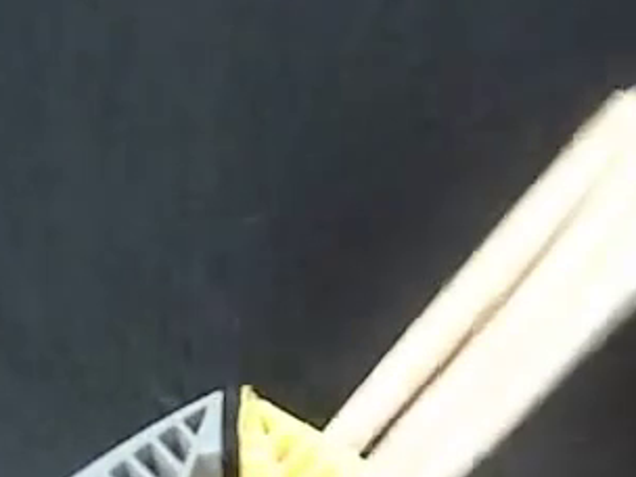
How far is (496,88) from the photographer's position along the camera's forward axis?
0.123 metres

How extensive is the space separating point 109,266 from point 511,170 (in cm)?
5.7

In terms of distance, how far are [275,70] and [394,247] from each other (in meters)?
0.029

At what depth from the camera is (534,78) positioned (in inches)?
4.84

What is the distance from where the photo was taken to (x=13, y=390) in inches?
5.49

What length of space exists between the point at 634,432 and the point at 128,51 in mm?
86

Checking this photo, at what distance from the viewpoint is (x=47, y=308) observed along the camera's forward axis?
13.6 centimetres

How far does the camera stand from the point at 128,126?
128 millimetres

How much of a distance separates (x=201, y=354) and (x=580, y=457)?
5.5 cm

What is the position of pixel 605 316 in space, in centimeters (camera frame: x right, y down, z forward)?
(3.9, 1.1, 13.0)

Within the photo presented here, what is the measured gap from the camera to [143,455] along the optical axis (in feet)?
0.381

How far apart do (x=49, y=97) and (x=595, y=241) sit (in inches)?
2.98

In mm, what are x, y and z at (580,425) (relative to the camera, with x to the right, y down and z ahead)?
(37, 26, 134)

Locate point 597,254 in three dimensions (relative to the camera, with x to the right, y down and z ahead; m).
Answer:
(0.037, 0.002, 0.128)

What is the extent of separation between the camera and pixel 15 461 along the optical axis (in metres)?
0.142

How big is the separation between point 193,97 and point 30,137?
0.078 ft

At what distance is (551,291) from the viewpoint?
0.130 meters

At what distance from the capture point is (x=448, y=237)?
0.423 ft
